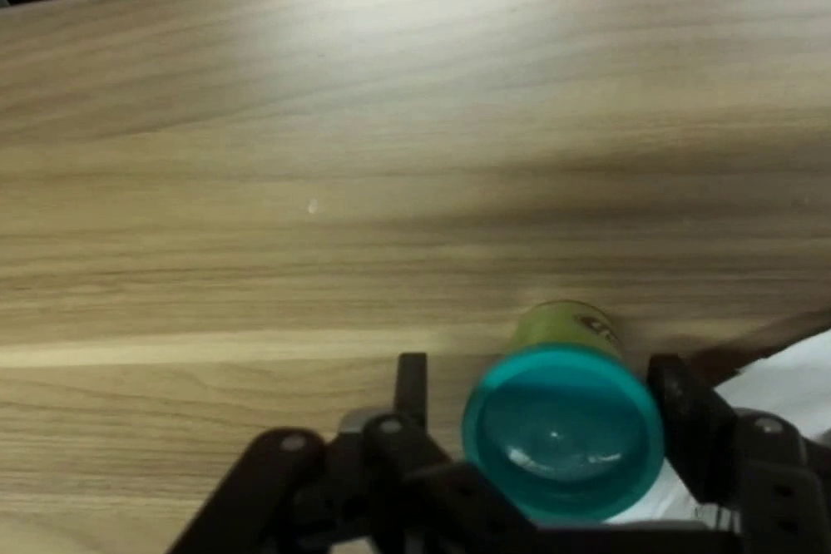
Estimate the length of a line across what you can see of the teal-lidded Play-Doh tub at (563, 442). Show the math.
Actual size ≈ 5.1 cm
Edge pixels: (504, 356), (645, 493)
Size in pixels = √((645 − 504)² + (493 − 356)²) = 197 px
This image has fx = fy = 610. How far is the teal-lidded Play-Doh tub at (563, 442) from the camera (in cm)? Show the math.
Depth = focal length × actual size ÷ size in pixels = 610 × 5.1 ÷ 197 = 15.8 cm
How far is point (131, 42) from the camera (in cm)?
19.9
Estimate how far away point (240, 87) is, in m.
0.20
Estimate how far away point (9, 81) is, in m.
0.21
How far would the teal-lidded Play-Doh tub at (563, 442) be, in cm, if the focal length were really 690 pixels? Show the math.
Depth = focal length × actual size ÷ size in pixels = 690 × 5.1 ÷ 197 = 17.9 cm
